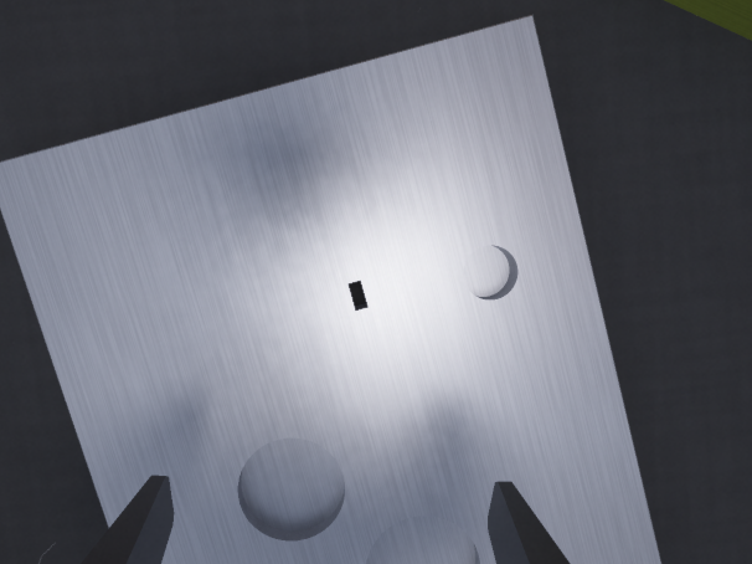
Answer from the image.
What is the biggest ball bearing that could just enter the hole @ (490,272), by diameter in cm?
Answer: about 1.8cm
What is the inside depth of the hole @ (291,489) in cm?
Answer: about 0.6cm
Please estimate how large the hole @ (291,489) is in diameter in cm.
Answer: about 3.6cm
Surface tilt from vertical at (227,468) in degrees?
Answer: about 90°
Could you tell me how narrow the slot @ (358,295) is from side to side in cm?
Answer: about 0.4cm
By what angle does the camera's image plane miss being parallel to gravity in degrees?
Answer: about 83°
